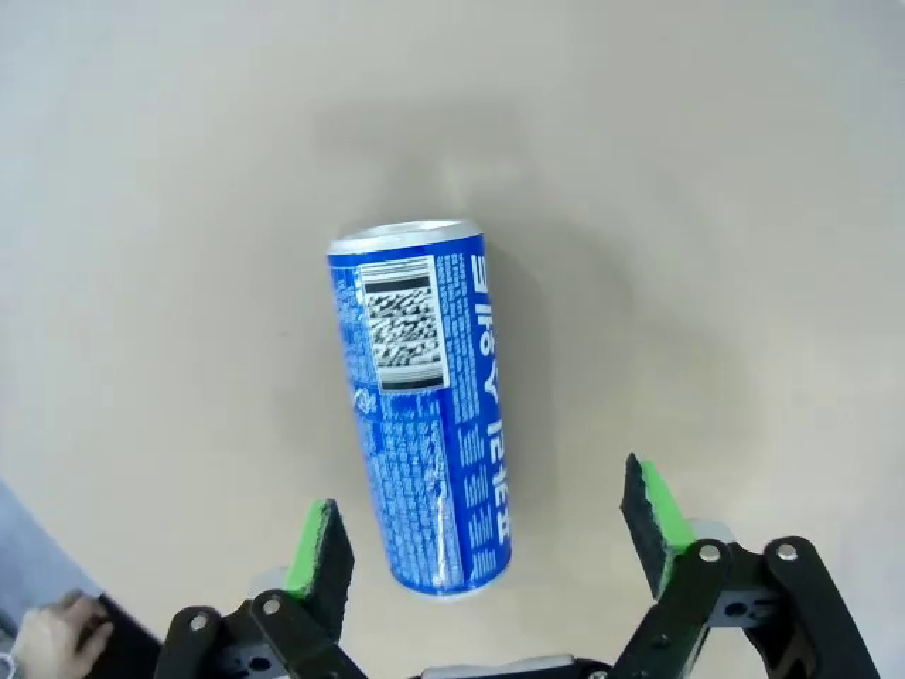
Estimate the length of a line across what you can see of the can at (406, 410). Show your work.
Real span ≈ 4.8 cm
Edges: (355, 417), (498, 399)
Apparent span = √((498 − 355)² + (417 − 399)²) = 144 px
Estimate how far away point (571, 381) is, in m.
0.20
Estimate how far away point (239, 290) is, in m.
0.20
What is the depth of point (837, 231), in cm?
17.7
